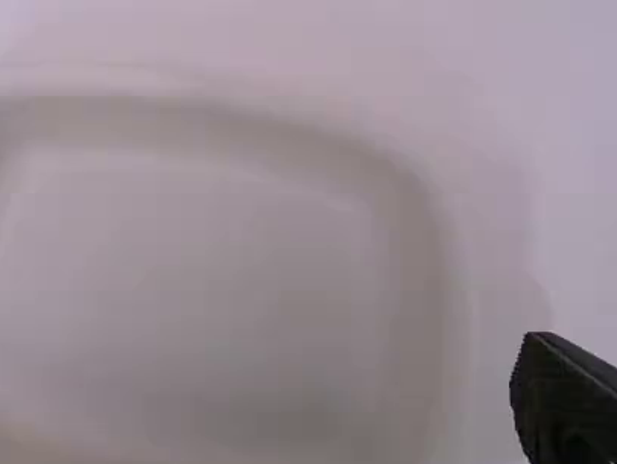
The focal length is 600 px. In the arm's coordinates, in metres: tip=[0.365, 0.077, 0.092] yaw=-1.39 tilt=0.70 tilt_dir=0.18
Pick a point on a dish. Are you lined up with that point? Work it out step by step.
Dish: at (186, 105)
Where the gripper would land if lowered vertically: (236, 331)
Gap right in the picture ≈ -0.016 m
Gap up in the picture ≈ 0.075 m
Picture right, in the arm's axes = (cos(yaw), sin(yaw)) = (cos(-1.39), sin(-1.39)) = (0.180, -0.984)
Picture up, in the arm's axes = (-sin(yaw), cos(yaw)) = (0.984, 0.180)
Move = gap right * picture right + gap up * picture up = -0.016 * (0.180, -0.984) + 0.075 * (0.984, 0.180) = (0.071, 0.029) m
New position = tip + move = (0.365, 0.077) + (0.071, 0.029) = (0.436, 0.106) m
Length of the move = sqrt(0.071^2 + 0.029^2) = 0.077 m
Lined up (within 0.02 m)? 0.077 >= 0.02, so no
